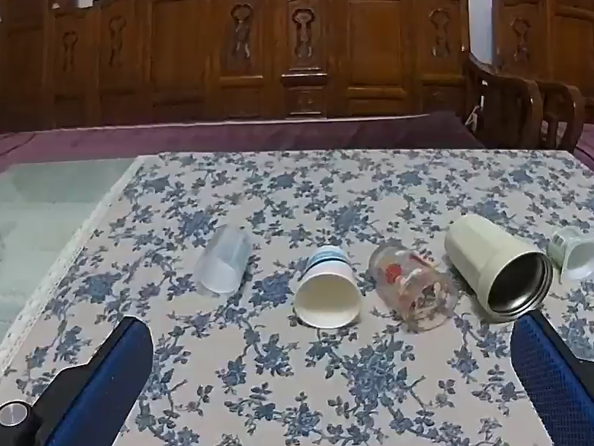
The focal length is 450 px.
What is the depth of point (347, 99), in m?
1.552
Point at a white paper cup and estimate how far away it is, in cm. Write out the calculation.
Pixel: (327, 300)
Endpoints: (298, 287), (357, 287)
Apparent span = 357 - 298 = 59 px
Actual span ≈ 6.1 cm
Distance = focal length * actual span / apparent span = 450 * 6.1 / 59 = 46.5 cm
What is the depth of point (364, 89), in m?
1.547
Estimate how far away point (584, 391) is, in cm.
7.5
